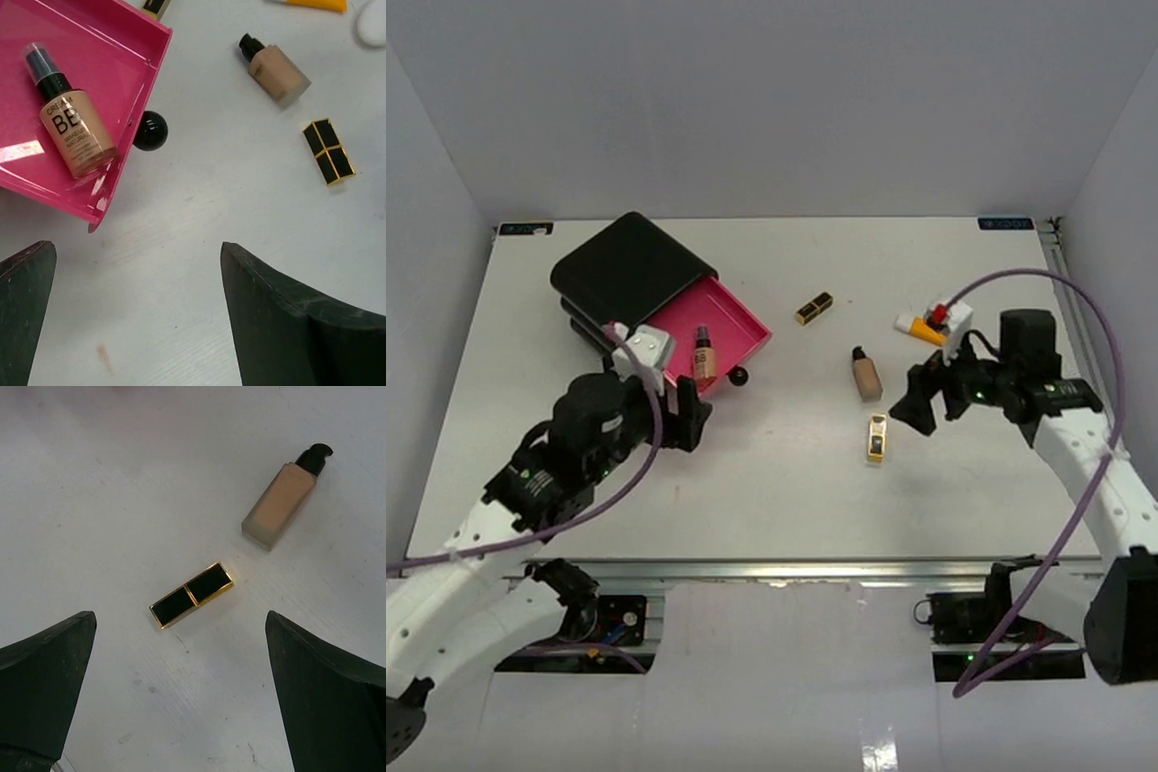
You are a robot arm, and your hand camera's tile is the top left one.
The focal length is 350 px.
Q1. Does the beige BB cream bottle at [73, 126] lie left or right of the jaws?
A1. Left.

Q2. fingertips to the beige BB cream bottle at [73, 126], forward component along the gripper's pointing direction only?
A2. 109 mm.

